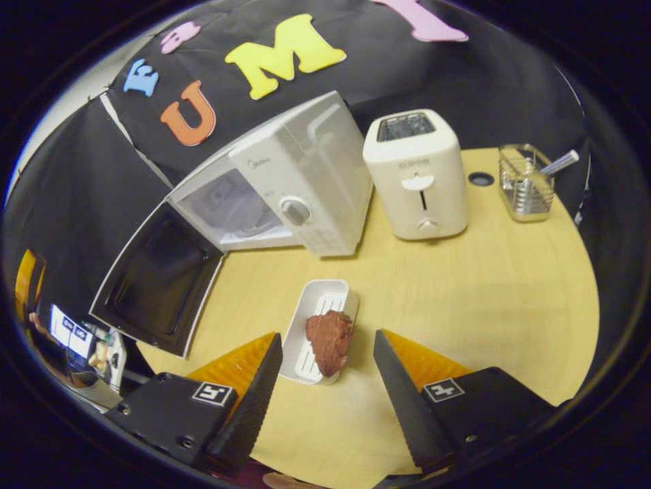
Along the camera's viewing axis, the spot at pixel <427, 147> is 194 millimetres out.
Relative to the camera, the spot at pixel <304, 227> sits at a depth of 315 millimetres.
From the viewpoint of this photo, the spot at pixel <435, 377> is 73 millimetres away.
